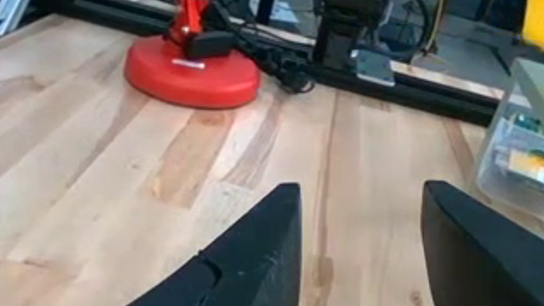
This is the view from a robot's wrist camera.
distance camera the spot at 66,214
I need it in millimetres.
About 396 millimetres.
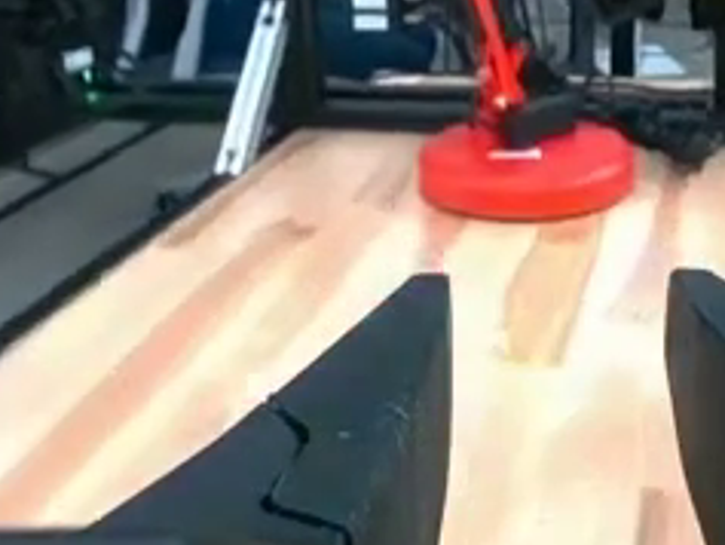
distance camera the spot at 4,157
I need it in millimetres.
About 3279 millimetres.
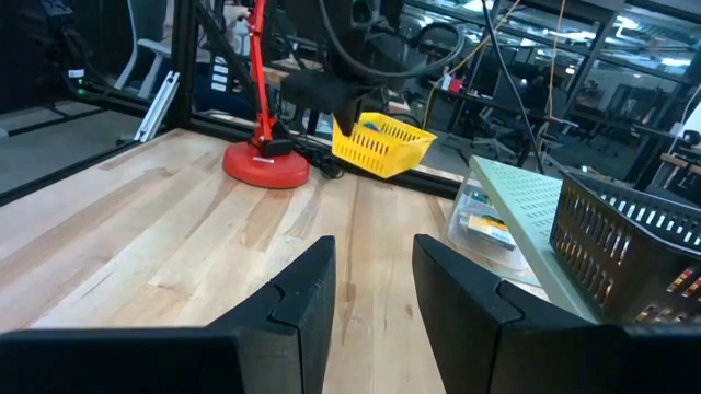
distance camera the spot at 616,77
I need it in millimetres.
About 3919 millimetres.
